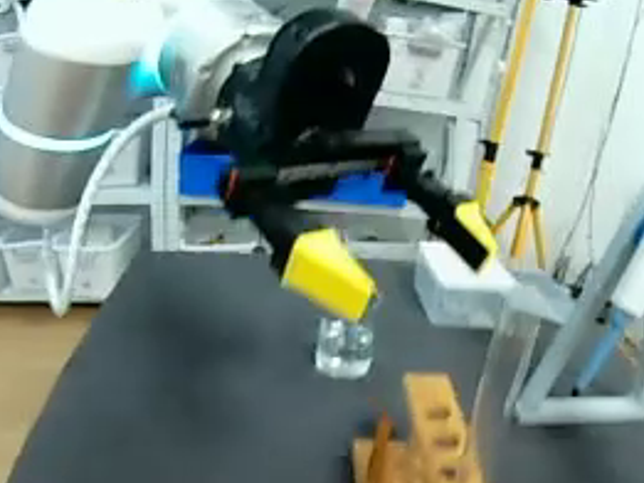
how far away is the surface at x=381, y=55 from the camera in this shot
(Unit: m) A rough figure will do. 0.29 m
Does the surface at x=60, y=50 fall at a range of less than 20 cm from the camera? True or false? false
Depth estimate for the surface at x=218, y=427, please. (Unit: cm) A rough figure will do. 44 cm
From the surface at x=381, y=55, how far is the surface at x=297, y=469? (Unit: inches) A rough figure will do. 12 in
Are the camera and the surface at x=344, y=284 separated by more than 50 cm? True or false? false
